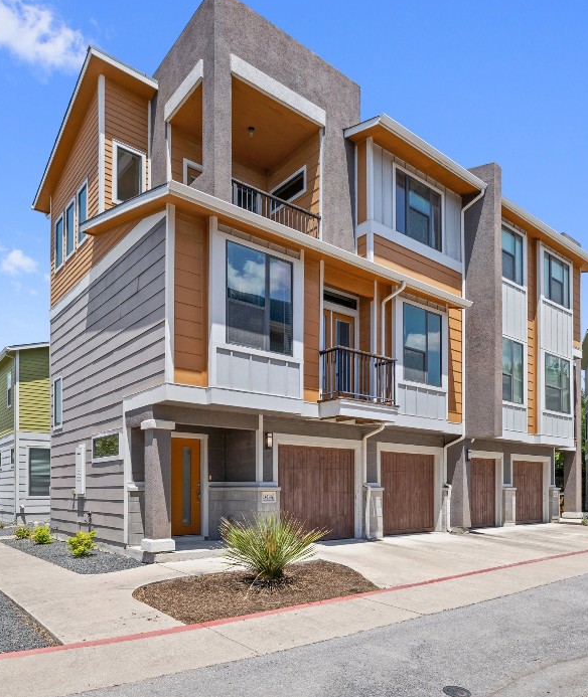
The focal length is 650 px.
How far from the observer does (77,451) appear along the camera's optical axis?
15884 millimetres

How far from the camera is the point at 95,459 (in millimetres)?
14647

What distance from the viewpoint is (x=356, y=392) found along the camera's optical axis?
13772 millimetres

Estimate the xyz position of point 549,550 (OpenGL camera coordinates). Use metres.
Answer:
(5.67, -4.50, -14.41)

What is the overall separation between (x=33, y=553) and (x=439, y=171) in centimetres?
1334

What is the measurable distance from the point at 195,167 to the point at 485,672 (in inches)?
493

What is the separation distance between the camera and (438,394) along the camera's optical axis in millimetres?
16330

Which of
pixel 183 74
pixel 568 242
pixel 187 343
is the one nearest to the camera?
pixel 187 343

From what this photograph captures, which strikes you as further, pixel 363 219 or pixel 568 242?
pixel 568 242

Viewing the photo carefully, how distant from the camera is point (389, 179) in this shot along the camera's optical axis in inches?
635

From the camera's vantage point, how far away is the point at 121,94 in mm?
15623

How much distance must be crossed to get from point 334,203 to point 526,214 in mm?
7495

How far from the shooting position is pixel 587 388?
3865 centimetres

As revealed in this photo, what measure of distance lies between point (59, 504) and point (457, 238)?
1292 centimetres

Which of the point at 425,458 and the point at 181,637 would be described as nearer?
the point at 181,637

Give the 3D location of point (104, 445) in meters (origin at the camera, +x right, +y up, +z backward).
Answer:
(-4.12, -2.10, -14.14)

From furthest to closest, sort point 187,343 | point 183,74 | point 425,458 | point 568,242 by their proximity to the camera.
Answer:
point 568,242, point 425,458, point 183,74, point 187,343

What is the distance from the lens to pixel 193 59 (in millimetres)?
13928

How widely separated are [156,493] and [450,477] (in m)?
9.07

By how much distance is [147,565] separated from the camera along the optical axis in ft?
36.3

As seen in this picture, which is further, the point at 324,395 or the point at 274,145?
the point at 274,145

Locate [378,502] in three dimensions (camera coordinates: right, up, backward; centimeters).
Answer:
(197, -361, -1521)

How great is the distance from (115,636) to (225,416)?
575 cm
